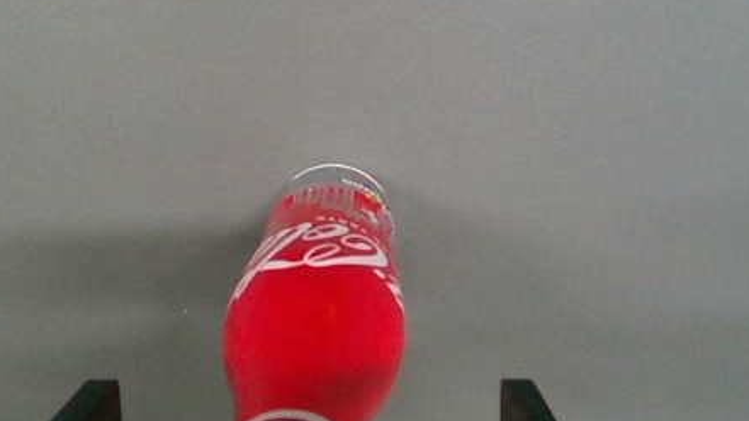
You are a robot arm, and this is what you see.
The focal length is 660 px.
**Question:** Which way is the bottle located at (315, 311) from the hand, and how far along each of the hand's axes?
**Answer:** The fingertips need to go 0.1 inches to the right, 0.8 inches up and 0.0 inches back.

